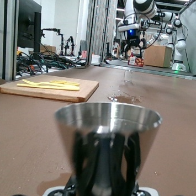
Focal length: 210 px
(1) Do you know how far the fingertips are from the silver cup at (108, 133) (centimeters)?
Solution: My estimate: 9 centimeters.
